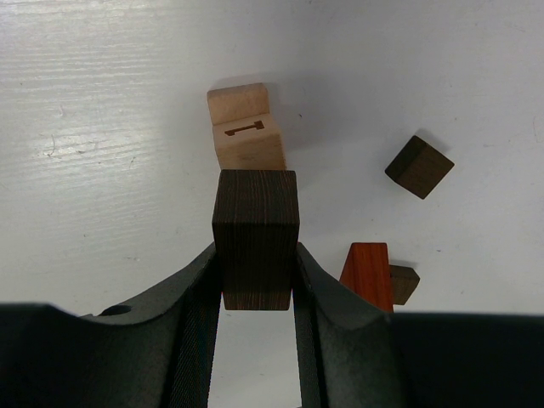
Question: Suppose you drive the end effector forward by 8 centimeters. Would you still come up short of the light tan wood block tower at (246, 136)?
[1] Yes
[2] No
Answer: 2

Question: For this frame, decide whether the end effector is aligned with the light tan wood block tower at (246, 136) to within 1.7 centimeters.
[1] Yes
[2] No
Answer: 2

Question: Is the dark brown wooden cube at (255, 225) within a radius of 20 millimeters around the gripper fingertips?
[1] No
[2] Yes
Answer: 1

